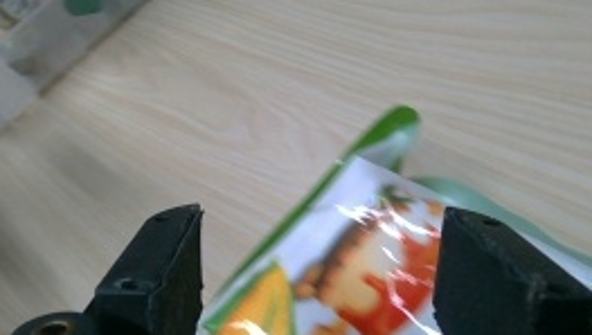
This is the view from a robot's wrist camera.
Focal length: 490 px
Prompt: quick check: the corn snack bag at (336, 315) or point (498, 97) closer to cam?
[A] point (498, 97)
[B] the corn snack bag at (336, 315)
Response: B

Prompt: please estimate depth for point (548, 205)
[A] 202 mm
[B] 835 mm
[C] 99 mm
[D] 410 mm
Response: A

Prompt: What's the distance to point (280, 43) from the camera position?
[A] 2380 mm
[B] 622 mm
[C] 318 mm
[D] 1217 mm
Response: C

Prompt: Point (419, 73) closer than point (557, 124)?
[A] Yes
[B] No
Response: B

Prompt: point (253, 169) further than 200 mm from cam
[A] Yes
[B] No
Response: A

Prompt: how far is the corn snack bag at (336, 315) from point (253, 169) in real life
[A] 60 mm
[B] 127 mm
[C] 269 mm
[D] 28 mm
Response: B

